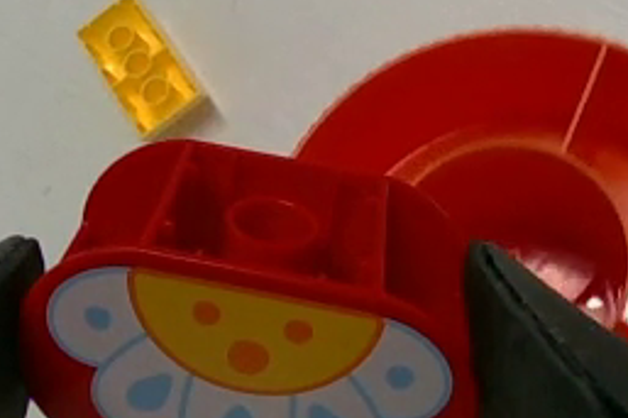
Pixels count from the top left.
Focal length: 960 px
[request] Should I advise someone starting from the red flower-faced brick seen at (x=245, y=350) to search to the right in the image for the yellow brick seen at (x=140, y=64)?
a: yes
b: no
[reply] b
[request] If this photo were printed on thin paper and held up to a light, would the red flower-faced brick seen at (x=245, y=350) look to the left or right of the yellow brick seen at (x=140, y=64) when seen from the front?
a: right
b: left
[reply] a
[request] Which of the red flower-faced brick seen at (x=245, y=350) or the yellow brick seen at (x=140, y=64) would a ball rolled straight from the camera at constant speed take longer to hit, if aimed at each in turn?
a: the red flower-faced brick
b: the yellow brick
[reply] b
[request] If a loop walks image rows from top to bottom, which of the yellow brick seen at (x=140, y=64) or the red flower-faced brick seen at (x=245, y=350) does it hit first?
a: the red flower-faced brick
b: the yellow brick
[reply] b
